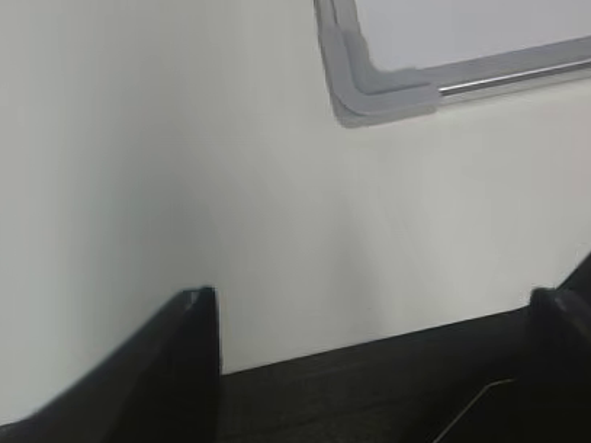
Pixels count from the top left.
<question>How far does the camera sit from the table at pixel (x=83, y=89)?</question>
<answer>approximately 13.3 inches</answer>
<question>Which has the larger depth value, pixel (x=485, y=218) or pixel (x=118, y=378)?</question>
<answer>pixel (x=485, y=218)</answer>
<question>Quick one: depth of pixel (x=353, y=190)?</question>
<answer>approximately 12.6 inches</answer>
